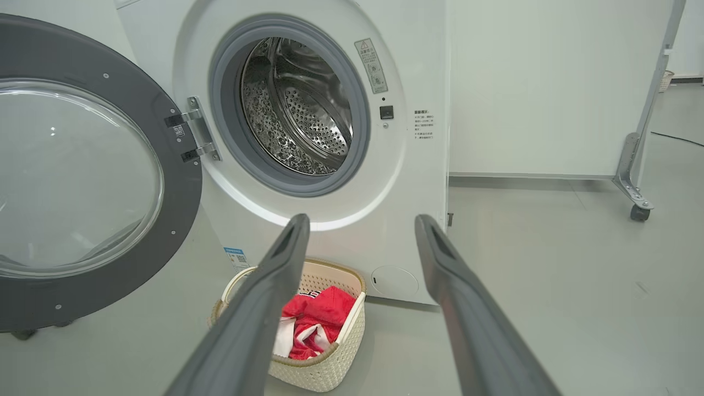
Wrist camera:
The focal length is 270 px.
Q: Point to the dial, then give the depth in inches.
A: No dial in view, so I can't say.
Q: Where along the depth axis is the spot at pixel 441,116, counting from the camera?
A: Seen from the camera, the spot at pixel 441,116 lies at a depth of 16.5 inches.
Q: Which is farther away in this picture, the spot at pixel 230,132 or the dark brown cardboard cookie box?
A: This photo doesn't show any dark brown cardboard cookie box.
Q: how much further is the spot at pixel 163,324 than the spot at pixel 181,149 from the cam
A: The distance from the camera to the spot at pixel 163,324 exceeds that to the spot at pixel 181,149 by 8.1 inches.
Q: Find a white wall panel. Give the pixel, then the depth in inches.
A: 550,83, 32.2 inches
